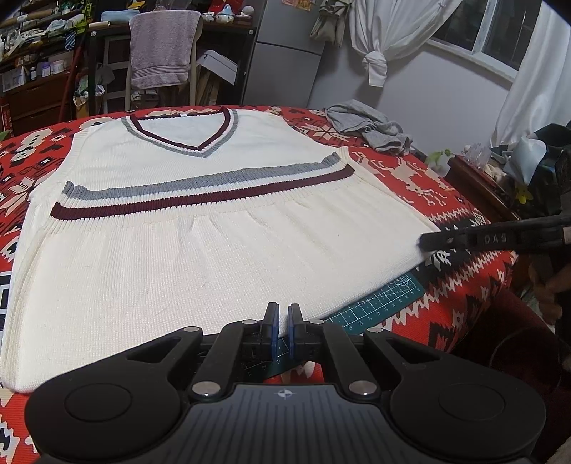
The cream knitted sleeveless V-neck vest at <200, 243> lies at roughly 19.8 centimeters from the camera.
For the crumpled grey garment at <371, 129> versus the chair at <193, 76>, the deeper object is the chair.
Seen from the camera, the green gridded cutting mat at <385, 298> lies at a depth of 21.3 centimeters.
